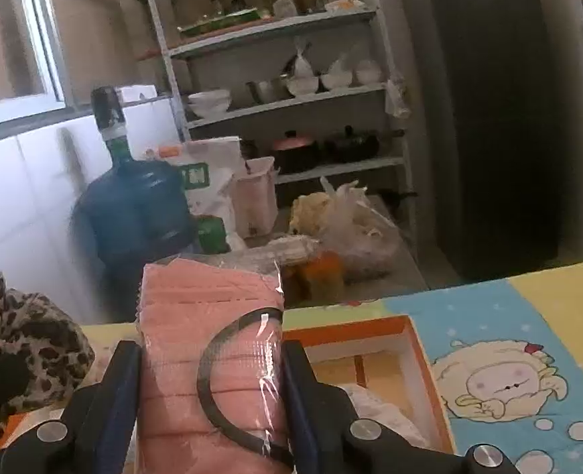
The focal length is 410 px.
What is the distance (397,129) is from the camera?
5.839 ft

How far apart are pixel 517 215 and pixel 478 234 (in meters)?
0.218

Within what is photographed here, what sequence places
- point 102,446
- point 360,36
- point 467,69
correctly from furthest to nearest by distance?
point 360,36 > point 467,69 > point 102,446

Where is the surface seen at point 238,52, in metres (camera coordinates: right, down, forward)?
(-0.234, -0.925, 1.924)

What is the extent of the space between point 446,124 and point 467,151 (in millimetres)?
151

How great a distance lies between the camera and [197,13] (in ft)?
6.177

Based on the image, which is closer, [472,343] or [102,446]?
[102,446]

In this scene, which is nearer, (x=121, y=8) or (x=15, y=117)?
(x=15, y=117)

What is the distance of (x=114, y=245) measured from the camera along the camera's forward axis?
92.9 centimetres

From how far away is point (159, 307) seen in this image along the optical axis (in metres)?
0.118

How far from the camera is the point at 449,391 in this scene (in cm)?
25.6

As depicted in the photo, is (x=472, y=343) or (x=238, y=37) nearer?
(x=472, y=343)

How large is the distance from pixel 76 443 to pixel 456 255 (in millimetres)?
1957

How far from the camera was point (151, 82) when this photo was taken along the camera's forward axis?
1.769 metres

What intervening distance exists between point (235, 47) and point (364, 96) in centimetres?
67.7

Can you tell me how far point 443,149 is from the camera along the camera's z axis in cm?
177.5

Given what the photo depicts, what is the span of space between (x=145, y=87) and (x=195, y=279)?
159.1cm

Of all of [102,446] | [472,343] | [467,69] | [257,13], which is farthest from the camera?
[257,13]

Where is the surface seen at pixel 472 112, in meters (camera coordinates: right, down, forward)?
(0.773, -0.506, 1.558)

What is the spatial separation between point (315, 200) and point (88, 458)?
1.145m

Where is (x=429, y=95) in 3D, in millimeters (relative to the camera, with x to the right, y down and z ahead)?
(668, -650, 1789)

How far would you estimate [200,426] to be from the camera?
9.4cm

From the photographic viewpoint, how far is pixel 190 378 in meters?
0.102
